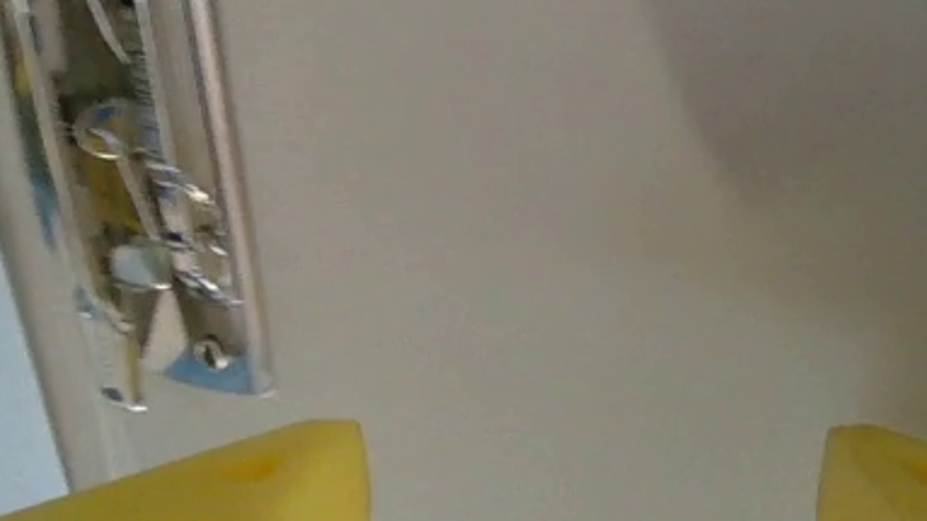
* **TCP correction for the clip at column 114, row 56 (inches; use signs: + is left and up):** (+3.1, +0.5)
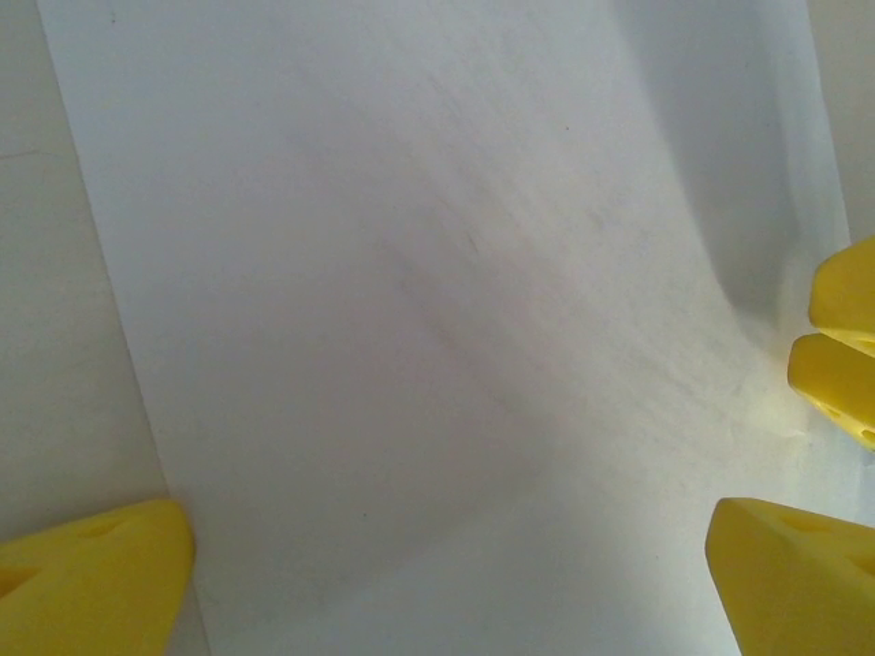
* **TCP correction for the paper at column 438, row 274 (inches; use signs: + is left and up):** (+0.1, +1.2)
